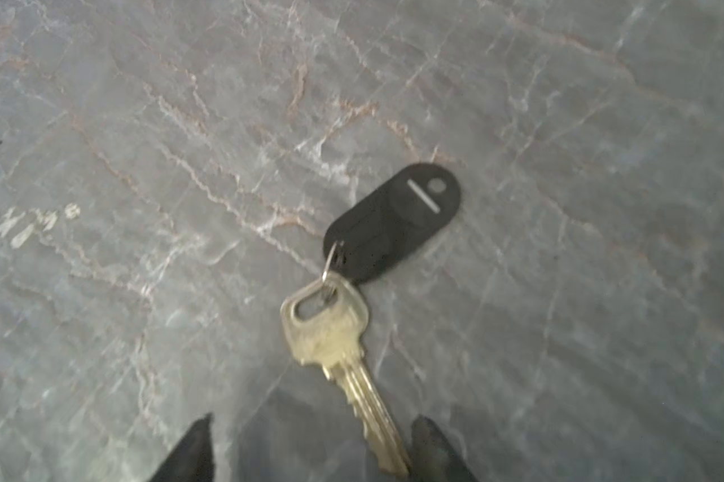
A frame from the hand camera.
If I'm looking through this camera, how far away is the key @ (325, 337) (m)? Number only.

0.112

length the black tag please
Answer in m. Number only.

0.048

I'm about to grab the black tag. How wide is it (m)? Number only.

0.022

